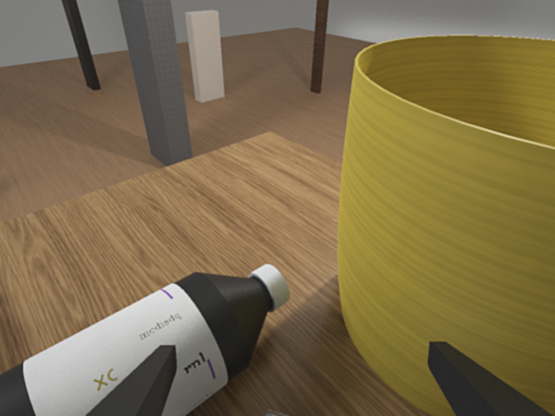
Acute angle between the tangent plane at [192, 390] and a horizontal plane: 77°
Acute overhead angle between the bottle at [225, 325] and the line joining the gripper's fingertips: 39°
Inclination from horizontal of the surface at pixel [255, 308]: 58°
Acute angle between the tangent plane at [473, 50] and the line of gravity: 0°
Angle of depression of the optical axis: 36°
